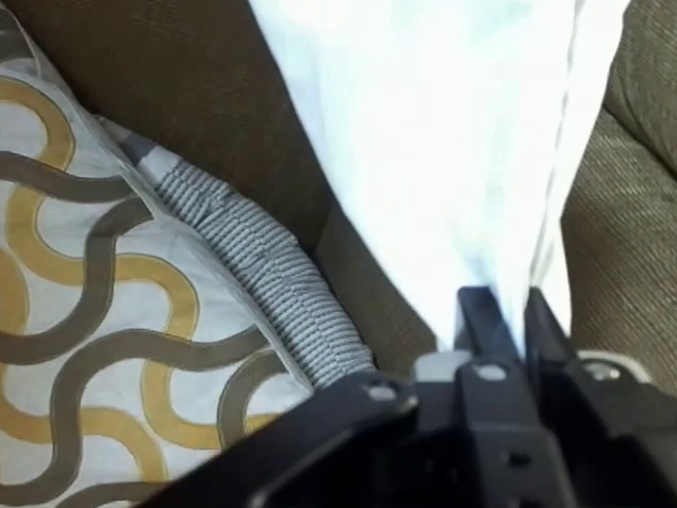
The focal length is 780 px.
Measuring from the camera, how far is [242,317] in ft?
1.997

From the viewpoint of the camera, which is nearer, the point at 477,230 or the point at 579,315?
the point at 477,230

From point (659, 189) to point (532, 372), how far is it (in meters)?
0.382

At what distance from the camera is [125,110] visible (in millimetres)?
746

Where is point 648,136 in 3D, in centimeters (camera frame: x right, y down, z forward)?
(19.6, -7.4, 48.9)

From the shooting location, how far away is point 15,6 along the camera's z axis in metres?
0.660

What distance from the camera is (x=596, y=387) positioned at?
0.123 metres

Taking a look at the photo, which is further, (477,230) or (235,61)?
(235,61)

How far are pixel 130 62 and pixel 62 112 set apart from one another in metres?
0.102

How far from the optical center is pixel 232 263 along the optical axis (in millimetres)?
725

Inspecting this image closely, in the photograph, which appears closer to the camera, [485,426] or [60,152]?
[485,426]

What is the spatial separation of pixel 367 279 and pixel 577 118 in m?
0.535

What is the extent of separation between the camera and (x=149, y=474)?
0.594m

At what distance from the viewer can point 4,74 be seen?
616mm

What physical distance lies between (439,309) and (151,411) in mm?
453

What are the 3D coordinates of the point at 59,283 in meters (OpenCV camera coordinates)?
(-0.210, 0.023, 0.592)

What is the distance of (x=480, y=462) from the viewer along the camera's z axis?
0.314 ft

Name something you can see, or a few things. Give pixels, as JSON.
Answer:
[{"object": "towel", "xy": [434, 78]}]
